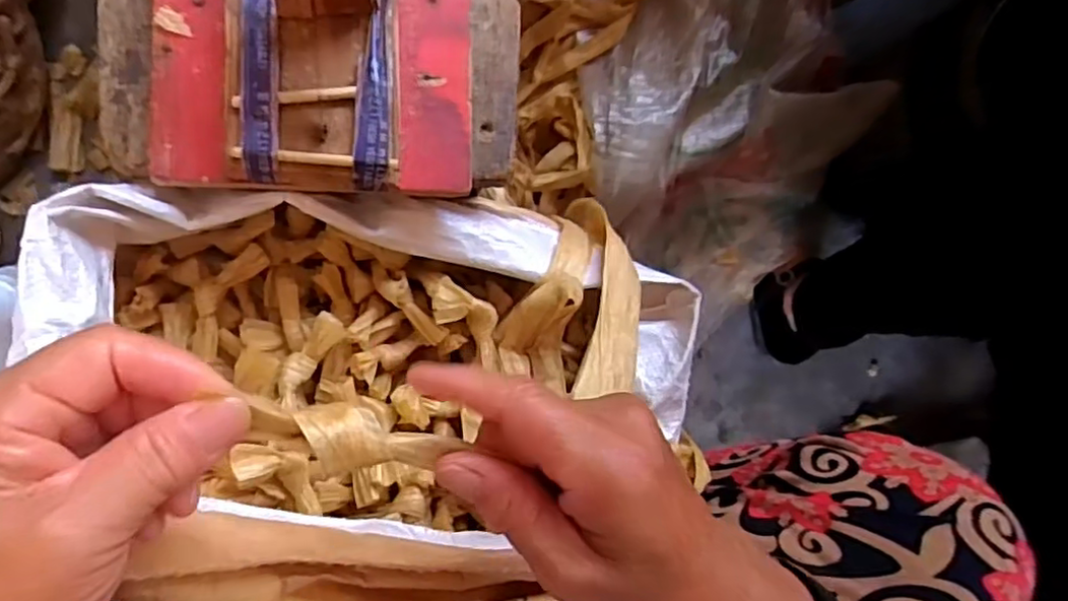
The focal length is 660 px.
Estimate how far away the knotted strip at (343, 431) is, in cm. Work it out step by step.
Endpoints: (250, 433), (467, 447)
Physical span ≈ 7.5 cm
Apparent span = √((467 - 250)² + (447 - 433)²) = 217 px
Distance from the camera = focal length · physical span / apparent span = 660 · 7.5 / 217 = 22.8 cm
